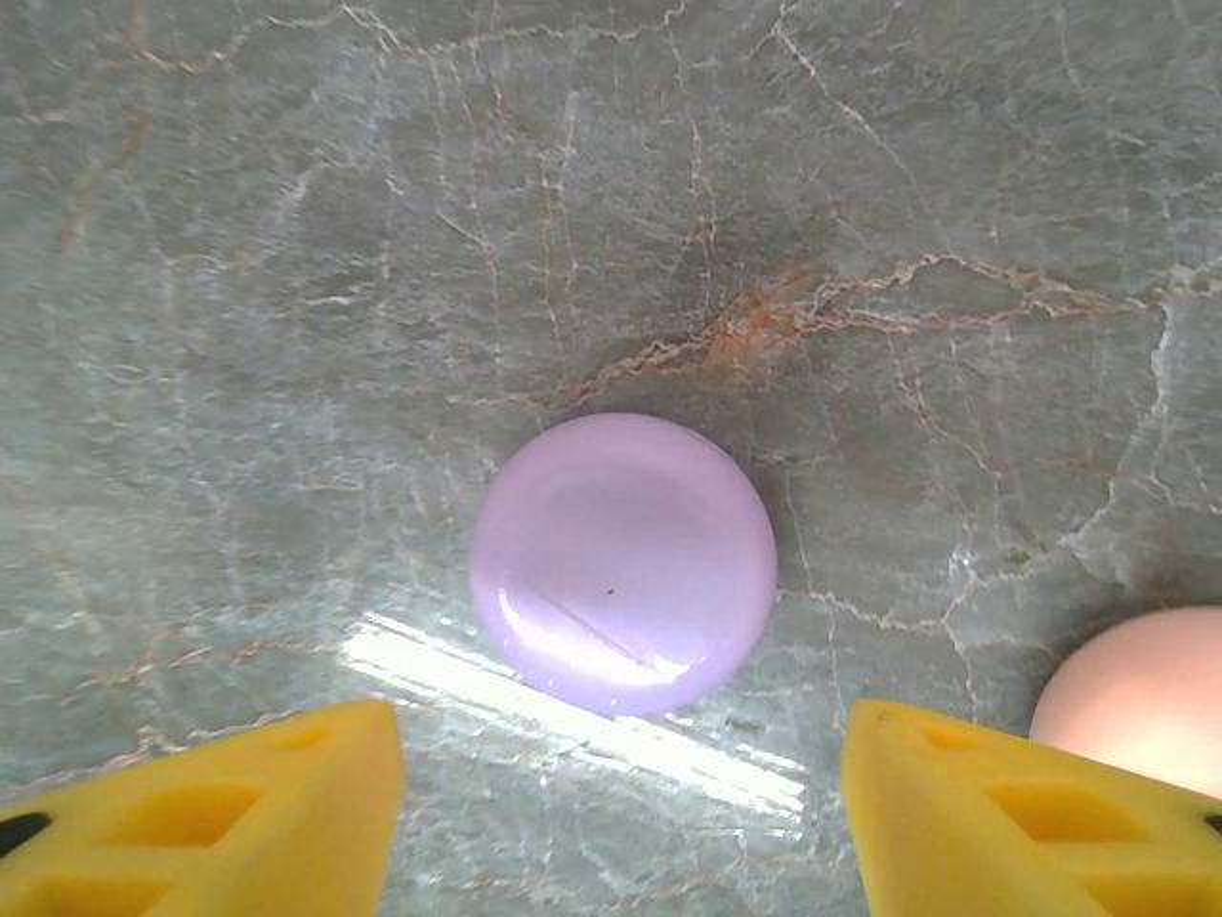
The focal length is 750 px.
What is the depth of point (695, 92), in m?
0.12
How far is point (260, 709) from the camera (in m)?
0.15
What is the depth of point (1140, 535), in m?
0.12
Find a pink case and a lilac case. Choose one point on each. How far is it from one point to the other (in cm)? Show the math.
Pink case: at (1142, 703), depth ≈ 10.6 cm
Lilac case: at (623, 564), depth ≈ 11.2 cm
Gap across the image ≈ 7.7 cm
Depth gap = 11.2 − 10.6 = 0.6 cm
Total distance = √(gap across the image² + depth gap²) = √(7.7² + 0.6²) = 7.7 cm
